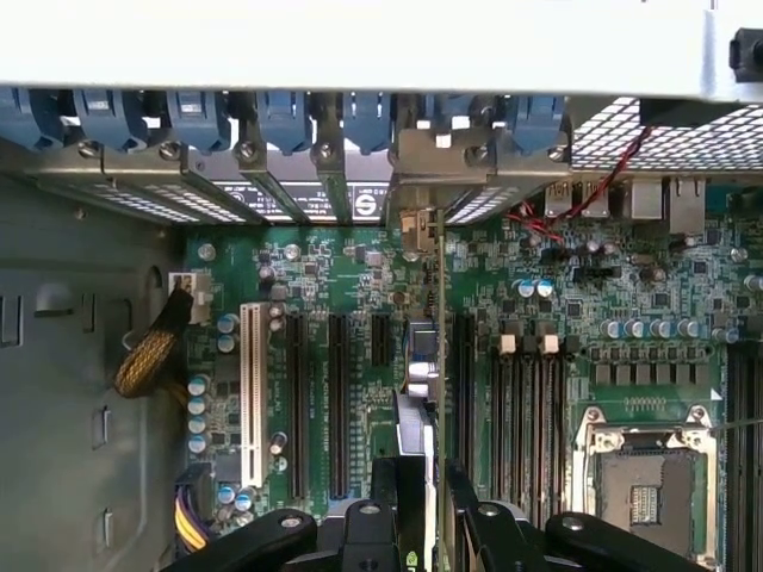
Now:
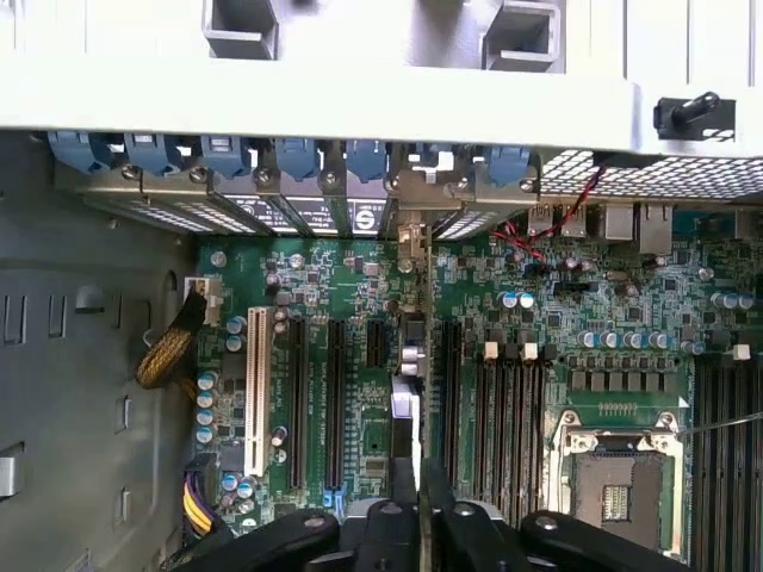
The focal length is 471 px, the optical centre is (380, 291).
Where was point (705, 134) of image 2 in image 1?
out of view
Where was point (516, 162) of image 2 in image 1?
[547, 126]
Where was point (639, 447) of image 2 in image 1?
[669, 444]
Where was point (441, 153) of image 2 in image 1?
[455, 118]
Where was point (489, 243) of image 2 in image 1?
[502, 227]
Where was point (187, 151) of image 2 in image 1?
[155, 123]
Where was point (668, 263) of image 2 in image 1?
[697, 244]
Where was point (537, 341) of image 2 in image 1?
[556, 332]
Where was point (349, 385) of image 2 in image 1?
[354, 385]
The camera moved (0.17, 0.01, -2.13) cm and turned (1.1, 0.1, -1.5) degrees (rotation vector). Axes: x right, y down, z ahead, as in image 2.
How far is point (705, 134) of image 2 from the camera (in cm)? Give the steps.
In image 1: out of view, so can't triangulate
Depth: about 10.7 cm
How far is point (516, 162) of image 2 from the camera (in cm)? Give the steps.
In image 1: (547, 126)
Lens distortion: small
With the camera's turn undone = (547, 126) rotated by (-1.1, -0.1, 1.5) degrees = (549, 141)
Parallax in x = 549 - 516 = 33 px
Pixels from centre = 549 - 380 = 169 px
Depth = (focal length * move right - pixels from centre * move ahead) / parallax = (471 * 0.17 - 169 * (-2.13)) / 33 = (80.07 - (-359.97)) / 33 = 440.04 / 33 = 13.3 cm
